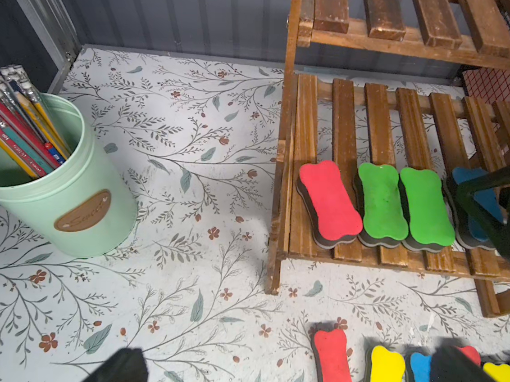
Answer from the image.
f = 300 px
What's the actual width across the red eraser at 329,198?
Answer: Around 3.8 centimeters, I'd say.
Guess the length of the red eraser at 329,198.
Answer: I make the red eraser at 329,198 about 7.0 centimeters.
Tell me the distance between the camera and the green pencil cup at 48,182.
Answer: Around 26.1 centimeters.
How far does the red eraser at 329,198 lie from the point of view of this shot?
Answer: Its depth is about 25.7 centimeters.
